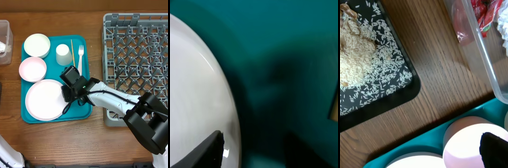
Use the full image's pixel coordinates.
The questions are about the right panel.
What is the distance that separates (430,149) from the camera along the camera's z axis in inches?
12.00

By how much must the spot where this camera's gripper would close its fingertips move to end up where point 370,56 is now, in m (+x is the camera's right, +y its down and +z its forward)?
(-0.073, -0.077, 0.134)

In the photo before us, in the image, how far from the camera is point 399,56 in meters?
0.240

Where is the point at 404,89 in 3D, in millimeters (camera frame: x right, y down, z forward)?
(-34, 10, 257)

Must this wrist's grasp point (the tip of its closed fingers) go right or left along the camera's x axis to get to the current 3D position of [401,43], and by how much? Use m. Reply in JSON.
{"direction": "left", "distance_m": 0.025}

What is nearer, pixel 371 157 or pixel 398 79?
pixel 398 79

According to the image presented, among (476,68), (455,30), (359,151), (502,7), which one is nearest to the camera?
(502,7)

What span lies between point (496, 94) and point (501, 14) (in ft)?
0.386

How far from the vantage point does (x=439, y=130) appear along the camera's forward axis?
0.291 m

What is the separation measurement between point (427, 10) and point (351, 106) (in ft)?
0.663

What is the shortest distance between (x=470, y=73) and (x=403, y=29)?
0.445 ft

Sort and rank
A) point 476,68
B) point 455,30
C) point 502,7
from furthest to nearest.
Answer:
point 476,68
point 455,30
point 502,7

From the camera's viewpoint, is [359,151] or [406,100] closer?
[406,100]

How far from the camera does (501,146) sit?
0.080 m

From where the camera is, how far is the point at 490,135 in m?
0.091

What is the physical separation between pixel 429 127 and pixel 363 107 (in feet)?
0.428

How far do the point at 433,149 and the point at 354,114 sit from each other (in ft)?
0.550

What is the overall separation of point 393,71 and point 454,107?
0.432 ft

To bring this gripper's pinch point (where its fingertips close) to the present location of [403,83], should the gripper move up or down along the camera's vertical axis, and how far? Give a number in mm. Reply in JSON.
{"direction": "up", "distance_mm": 34}

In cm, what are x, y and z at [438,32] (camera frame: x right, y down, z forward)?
(2.2, -8.0, 24.0)

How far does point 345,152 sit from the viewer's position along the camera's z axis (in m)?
0.289

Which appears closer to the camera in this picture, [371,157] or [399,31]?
[399,31]

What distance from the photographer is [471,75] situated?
0.889 ft

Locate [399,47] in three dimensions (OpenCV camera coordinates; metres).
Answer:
(-0.038, -0.057, 0.235)

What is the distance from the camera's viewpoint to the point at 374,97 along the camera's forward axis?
255mm

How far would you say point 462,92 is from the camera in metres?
0.279

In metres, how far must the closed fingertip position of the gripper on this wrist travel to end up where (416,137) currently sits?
0.200
